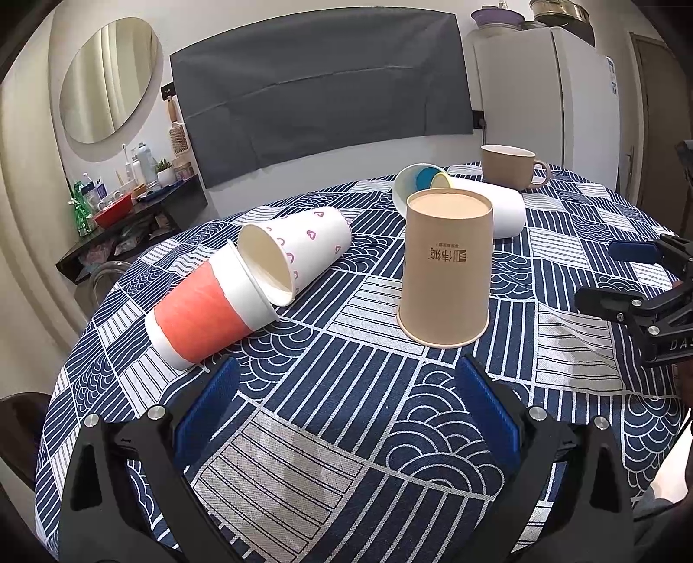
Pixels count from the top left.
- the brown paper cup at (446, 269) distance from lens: 13.8 centimetres
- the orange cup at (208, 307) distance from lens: 16.1 centimetres
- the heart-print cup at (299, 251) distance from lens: 20.3 centimetres
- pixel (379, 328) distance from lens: 19.2 centimetres
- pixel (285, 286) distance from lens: 22.1 centimetres
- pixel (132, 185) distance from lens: 76.9 centimetres
